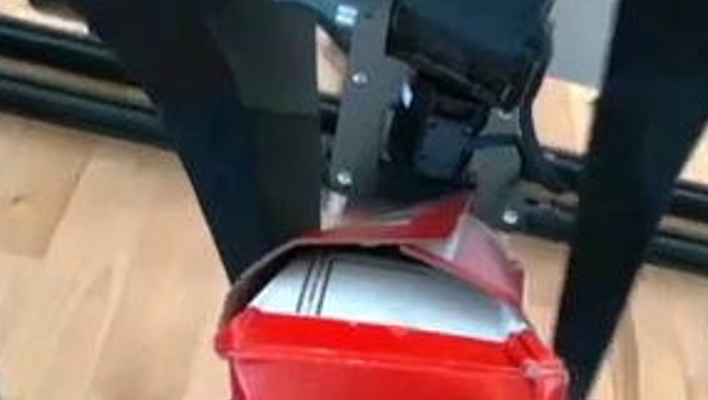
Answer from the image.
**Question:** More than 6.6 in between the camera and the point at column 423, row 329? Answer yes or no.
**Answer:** No.

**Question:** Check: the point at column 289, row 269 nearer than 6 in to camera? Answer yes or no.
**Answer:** Yes.

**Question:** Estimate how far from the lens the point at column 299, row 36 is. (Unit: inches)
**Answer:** 6.1 in.

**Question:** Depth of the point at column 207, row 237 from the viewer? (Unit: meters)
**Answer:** 0.474 m.

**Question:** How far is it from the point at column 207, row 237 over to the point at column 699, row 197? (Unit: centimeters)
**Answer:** 34.6 cm.

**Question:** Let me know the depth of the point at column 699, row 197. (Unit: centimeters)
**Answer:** 58.0 cm.

